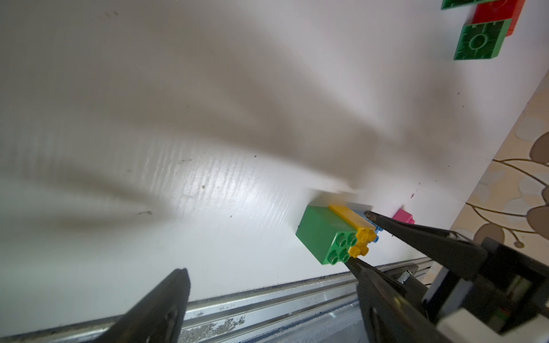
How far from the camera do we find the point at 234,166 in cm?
12.5

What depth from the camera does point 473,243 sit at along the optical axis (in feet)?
0.47

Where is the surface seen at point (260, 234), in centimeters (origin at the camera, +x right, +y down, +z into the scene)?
(-1.2, 4.9, 16.0)

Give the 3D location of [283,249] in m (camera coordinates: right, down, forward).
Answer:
(0.009, 0.071, 0.185)

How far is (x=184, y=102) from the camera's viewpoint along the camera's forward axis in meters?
0.10

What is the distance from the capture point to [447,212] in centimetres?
47.1

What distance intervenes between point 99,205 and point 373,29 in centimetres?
20.5

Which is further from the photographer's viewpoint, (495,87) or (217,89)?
(495,87)

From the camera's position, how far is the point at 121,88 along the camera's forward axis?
83 millimetres

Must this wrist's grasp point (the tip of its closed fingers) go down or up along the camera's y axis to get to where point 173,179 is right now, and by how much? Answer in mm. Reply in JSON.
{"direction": "up", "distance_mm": 46}

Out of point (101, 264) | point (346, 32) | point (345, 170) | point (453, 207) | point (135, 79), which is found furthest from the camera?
point (453, 207)

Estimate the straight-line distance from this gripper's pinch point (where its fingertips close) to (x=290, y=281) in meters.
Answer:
0.14

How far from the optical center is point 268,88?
4.64 inches

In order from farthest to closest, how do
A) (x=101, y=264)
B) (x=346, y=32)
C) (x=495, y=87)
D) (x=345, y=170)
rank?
1. (x=495, y=87)
2. (x=345, y=170)
3. (x=346, y=32)
4. (x=101, y=264)

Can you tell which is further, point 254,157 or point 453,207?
point 453,207

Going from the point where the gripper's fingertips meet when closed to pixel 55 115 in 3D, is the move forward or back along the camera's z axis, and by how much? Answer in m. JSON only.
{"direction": "back", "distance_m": 0.019}

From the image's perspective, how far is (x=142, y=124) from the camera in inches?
3.63

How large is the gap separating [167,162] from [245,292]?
13.9cm

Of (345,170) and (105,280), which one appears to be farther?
(345,170)

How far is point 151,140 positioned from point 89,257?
0.07m

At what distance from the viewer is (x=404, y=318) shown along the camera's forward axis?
0.210 ft

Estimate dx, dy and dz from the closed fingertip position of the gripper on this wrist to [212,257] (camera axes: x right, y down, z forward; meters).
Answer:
(-0.047, 0.010, 0.049)

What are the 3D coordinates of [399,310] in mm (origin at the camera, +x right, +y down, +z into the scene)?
(45, 46, 67)

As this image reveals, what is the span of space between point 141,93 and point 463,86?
0.37m

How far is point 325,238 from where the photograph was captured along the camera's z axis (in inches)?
6.28

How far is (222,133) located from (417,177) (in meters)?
0.31

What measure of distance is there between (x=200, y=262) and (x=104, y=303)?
55 mm
